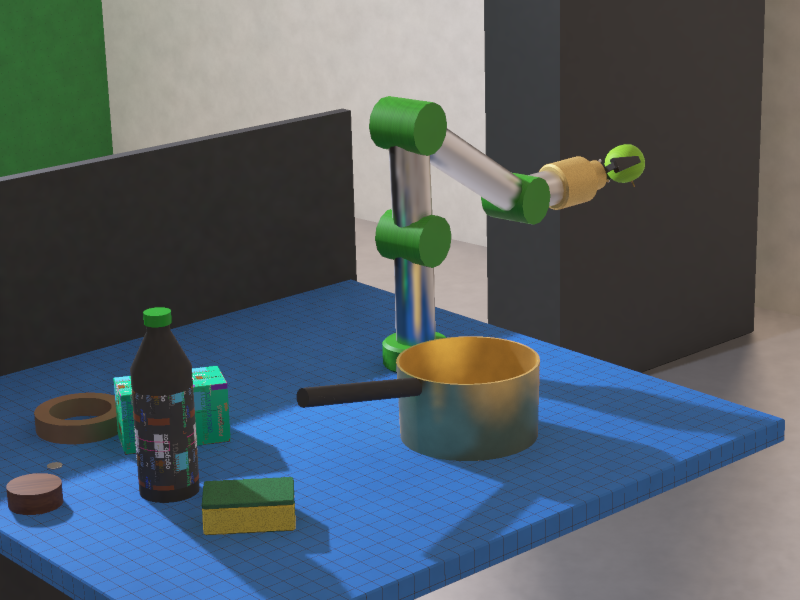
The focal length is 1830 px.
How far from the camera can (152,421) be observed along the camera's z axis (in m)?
2.000

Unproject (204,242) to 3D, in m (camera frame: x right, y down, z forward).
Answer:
(-0.278, -0.082, 2.610)

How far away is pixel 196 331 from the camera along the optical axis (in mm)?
2592

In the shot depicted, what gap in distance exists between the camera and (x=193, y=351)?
2510 millimetres

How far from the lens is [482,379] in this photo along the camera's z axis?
7.410 feet

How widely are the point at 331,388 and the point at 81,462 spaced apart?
0.334 metres

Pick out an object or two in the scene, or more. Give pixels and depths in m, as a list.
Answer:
- cylinder [34,494]: 2.001 m

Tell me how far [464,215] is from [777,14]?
1209 mm

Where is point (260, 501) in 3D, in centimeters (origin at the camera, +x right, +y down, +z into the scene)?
(-14.7, 21.3, 193.7)

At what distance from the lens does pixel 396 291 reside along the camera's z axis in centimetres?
239.4

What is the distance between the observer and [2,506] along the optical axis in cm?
203.1

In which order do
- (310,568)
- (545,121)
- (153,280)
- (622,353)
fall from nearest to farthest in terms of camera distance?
(310,568) < (153,280) < (545,121) < (622,353)

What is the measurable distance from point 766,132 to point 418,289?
234.5 cm

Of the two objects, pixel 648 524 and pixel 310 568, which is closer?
pixel 310 568

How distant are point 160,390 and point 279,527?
7.84 inches

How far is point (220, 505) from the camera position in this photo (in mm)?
1934

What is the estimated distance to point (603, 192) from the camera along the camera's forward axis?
3.995 metres

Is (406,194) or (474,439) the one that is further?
(406,194)
